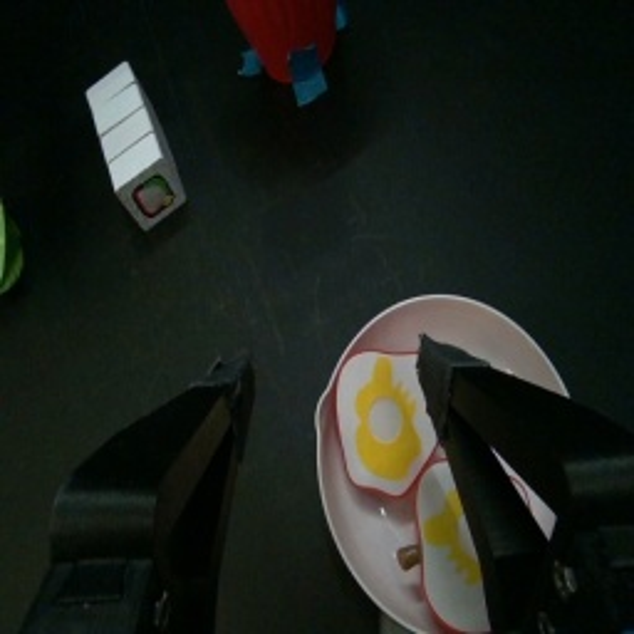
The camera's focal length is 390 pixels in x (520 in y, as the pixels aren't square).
Does the gap between the lens and the pan at (533,347) exceed 10 inches? Write 1 for yes and 0 for no.
0
What's the camera depth reading for pixel (439,330)? Round it.
Around 8 inches
Work out how far pixel (117,372) is from the camera's viewpoint. Round it.
Around 10 inches
Depth of pixel (308,179) from the viewer? Round it.
Around 11 inches
What's the z-distance of pixel (486,157) from the camera? Round it.
Around 10 inches
